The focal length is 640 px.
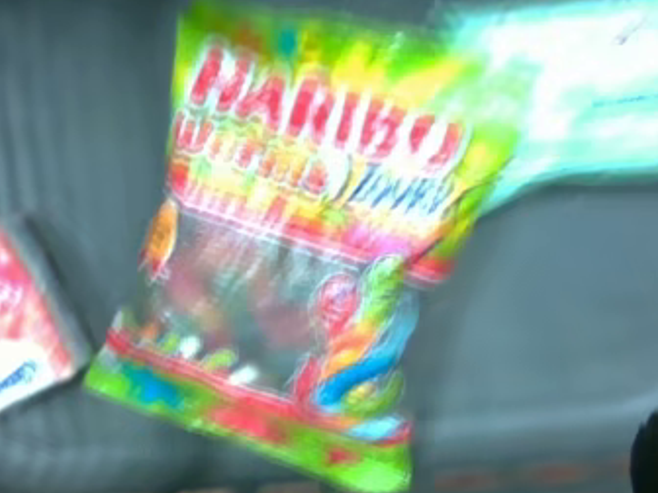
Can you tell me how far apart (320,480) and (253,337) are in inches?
2.64

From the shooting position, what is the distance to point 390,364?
267 millimetres

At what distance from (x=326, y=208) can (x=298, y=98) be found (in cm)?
4.4

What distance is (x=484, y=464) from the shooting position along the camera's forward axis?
269 millimetres

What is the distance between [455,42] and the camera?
0.804ft

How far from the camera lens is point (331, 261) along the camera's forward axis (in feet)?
0.833

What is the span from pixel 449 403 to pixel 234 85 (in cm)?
16.2

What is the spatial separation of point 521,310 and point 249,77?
14.9 centimetres

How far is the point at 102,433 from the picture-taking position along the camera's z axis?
0.939 ft

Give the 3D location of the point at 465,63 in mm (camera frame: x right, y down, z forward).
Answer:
(52, -70, 243)

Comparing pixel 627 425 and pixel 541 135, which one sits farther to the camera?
pixel 627 425

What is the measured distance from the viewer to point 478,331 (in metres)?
0.274

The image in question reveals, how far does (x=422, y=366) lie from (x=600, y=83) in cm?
13.5

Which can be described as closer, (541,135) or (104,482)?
(541,135)

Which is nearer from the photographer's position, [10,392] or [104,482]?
[10,392]

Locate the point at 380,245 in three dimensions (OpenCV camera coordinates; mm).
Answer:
(20, -1, 252)

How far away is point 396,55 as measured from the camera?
242mm

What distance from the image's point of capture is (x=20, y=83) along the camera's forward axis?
27.0 cm

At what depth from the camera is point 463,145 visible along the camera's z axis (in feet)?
0.801

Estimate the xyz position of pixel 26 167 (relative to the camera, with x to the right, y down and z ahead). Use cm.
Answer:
(-13.3, -3.5, 27.4)

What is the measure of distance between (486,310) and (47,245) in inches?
7.61
